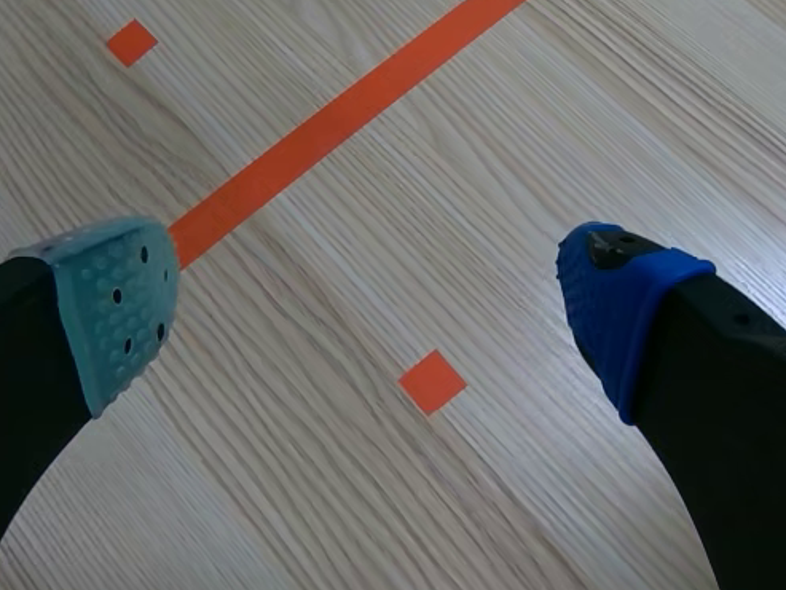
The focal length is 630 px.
Input: What is the depth value of the orange-red square?
a: 0.249 m
b: 0.166 m
Output: a
Input: I'm about to grab the orange-red square. How wide is it?
Output: 0.021 m
